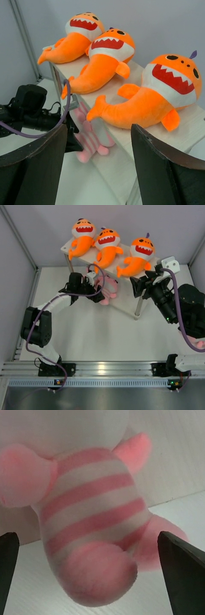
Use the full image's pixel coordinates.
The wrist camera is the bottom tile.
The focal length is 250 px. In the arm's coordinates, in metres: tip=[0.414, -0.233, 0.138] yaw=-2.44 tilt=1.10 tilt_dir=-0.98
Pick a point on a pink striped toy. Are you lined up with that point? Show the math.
Pink striped toy: at (82, 506)
Where the gripper would land if lowered straight down: (87, 538)
Offset right in the picture ≈ -0.006 m
Offset up in the picture ≈ 0.017 m
Picture right, in the arm's axes = (cos(yaw), sin(yaw)) = (cos(-2.44), sin(-2.44)) = (-0.764, -0.645)
Picture up, in the arm's axes = (-sin(yaw), cos(yaw)) = (0.645, -0.764)
Move = offset right · picture right + offset up · picture up = -0.006 · (-0.764, -0.645) + 0.017 · (0.645, -0.764) = (0.016, -0.009) m
Target = tip + move = (0.414, -0.233) + (0.016, -0.009) = (0.430, -0.242) m
Length of the move = √(0.016² + (-0.009)²) = 0.018 m
Lined up (within 0.02 m)? 0.018 < 0.02, so yes
